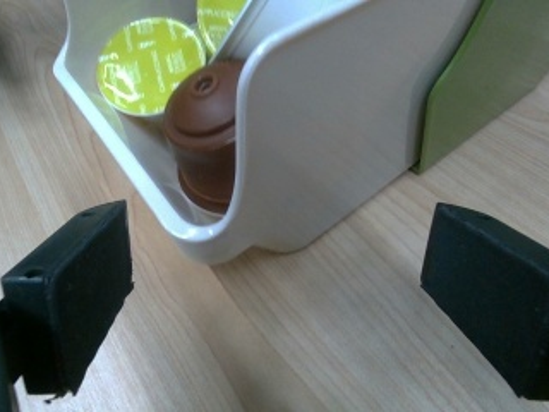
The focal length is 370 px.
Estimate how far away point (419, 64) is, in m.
0.118
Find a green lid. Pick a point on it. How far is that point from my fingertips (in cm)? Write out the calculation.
Where the fingertips would meet: pixel (269, 227), depth: about 11.2 cm
Green lid: pixel (153, 54), depth: about 17.8 cm
Forward = object depth - fingertip depth = 17.8 - 11.2 = 6.6 cm
Right of the fingertips: about -5.0 cm
Down from the fingertips: about -7.9 cm
Straight-line distance = sqrt(forward^2 + right^2 + down^2) = sqrt(6.6^2 + (-5.0)^2 + (-7.9)^2) = 11.4 cm
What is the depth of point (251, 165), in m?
0.095
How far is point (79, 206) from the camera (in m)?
0.193
